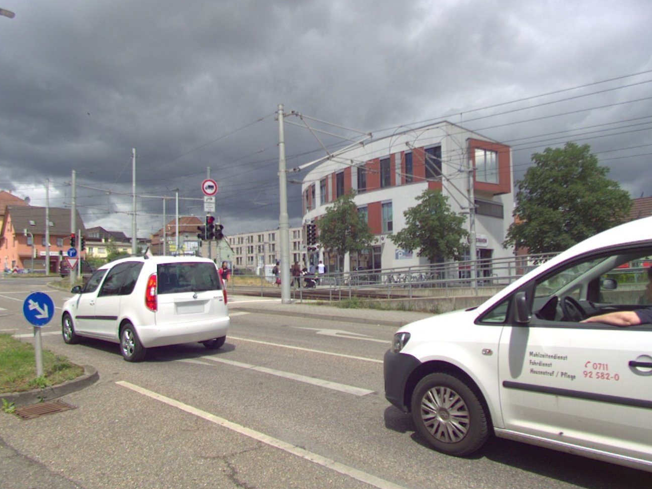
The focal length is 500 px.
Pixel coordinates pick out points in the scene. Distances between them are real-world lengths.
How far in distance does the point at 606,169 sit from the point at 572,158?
6.17 feet

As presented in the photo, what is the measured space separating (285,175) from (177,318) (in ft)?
35.0

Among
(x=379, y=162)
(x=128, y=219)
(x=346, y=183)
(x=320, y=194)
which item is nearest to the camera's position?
(x=128, y=219)

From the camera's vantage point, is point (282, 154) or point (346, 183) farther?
point (346, 183)

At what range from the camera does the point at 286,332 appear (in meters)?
11.4

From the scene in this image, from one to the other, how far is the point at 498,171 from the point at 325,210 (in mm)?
17649

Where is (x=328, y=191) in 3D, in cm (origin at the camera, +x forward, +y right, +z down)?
(5297, 22, -541)

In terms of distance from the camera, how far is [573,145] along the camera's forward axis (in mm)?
31632

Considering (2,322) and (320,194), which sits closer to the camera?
(2,322)

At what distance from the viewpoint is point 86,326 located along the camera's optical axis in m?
8.40

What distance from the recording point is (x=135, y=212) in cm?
3995

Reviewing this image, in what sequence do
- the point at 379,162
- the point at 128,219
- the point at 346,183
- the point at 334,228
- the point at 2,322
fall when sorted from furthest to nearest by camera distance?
the point at 346,183, the point at 379,162, the point at 334,228, the point at 128,219, the point at 2,322

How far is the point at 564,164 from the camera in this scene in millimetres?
30483

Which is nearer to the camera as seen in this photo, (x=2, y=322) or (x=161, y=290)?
(x=161, y=290)

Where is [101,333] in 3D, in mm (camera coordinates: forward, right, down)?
(7939, -3685, 1413)

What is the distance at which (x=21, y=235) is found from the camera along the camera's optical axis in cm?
7298

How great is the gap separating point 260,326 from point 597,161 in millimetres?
25639

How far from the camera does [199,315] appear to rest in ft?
25.1

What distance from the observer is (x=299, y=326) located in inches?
489

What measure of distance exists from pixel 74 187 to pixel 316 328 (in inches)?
972

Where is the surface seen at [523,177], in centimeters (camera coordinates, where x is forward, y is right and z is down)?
(3276, 1259, -415)

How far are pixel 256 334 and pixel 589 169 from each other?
26.4 metres

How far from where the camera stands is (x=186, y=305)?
24.6 ft
